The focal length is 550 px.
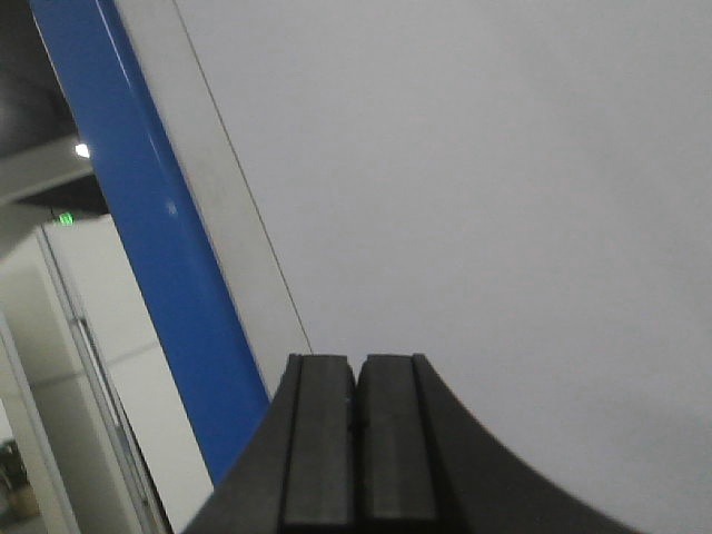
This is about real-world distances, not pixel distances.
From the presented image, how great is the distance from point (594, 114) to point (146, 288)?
11.08 inches

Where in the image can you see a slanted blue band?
[157,244]

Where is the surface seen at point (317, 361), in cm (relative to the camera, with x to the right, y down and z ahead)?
(-0.7, 2.1, 10.1)

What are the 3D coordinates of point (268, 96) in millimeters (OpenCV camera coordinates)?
(-53, -94, 342)

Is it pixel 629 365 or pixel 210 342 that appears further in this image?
pixel 210 342

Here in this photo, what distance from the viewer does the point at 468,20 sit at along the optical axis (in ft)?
0.971

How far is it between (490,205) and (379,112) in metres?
0.084

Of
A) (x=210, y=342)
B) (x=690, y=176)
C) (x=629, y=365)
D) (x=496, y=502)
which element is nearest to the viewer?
(x=496, y=502)

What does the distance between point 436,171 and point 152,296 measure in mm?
195

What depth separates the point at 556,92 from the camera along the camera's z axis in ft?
0.962

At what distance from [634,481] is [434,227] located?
15.9 cm

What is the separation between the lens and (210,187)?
0.350 m

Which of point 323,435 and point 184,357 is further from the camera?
point 184,357

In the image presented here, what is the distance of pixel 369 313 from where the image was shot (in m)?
0.335

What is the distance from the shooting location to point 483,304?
31.6 centimetres

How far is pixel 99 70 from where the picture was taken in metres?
0.357

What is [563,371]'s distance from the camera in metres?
0.301

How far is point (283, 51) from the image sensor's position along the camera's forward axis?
339mm
